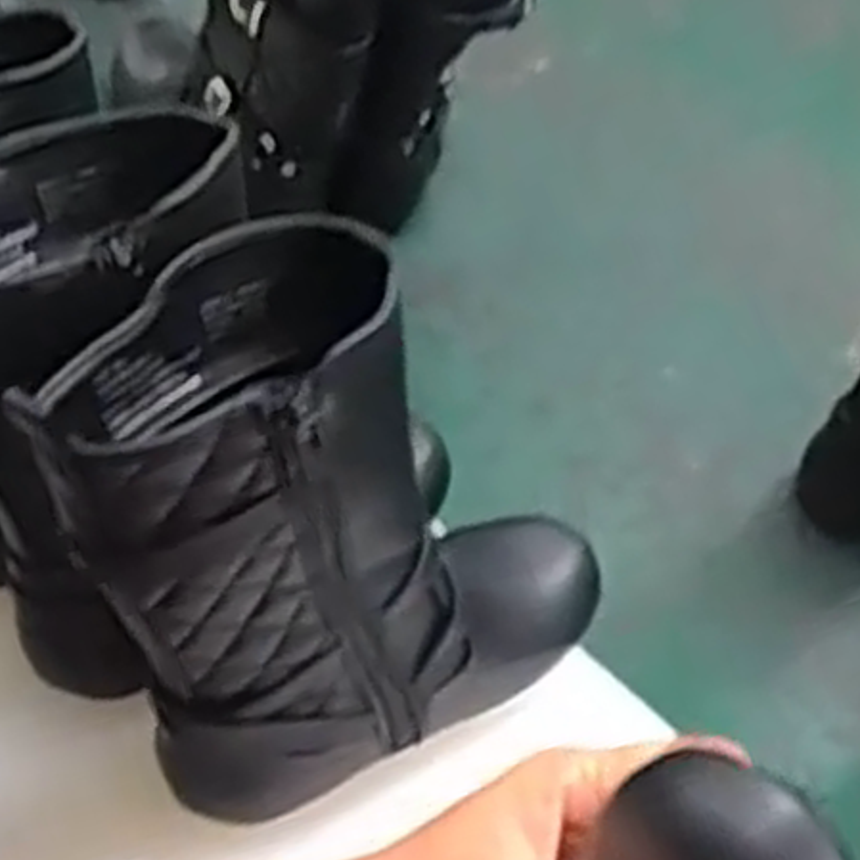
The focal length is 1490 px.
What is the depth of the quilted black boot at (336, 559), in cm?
45.5
